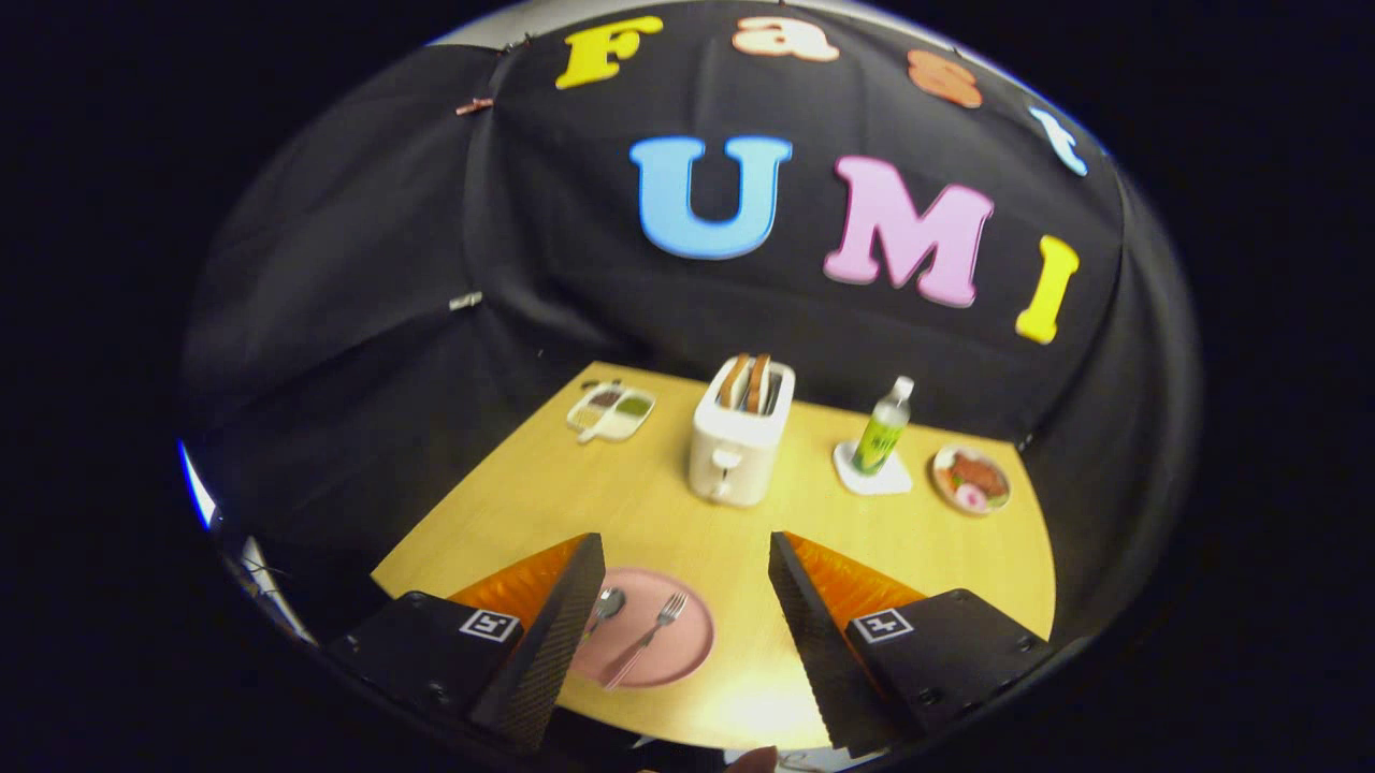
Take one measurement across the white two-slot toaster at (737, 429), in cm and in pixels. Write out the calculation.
Actual size ≈ 12.3 cm
Edges: (692, 417), (780, 441)
Apparent size = √((780 − 692)² + (441 − 417)²) = 91 px
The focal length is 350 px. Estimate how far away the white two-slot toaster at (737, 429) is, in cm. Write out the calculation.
Depth = focal length × actual size / apparent size = 350 × 12.3 / 91 = 47.3 cm
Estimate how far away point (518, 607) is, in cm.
7.8
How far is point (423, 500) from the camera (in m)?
0.776
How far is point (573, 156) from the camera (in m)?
0.585
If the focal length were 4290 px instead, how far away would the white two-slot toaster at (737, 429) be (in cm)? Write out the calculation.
Depth = focal length × actual size / apparent size = 4290 × 12.3 / 91 = 579.9 cm
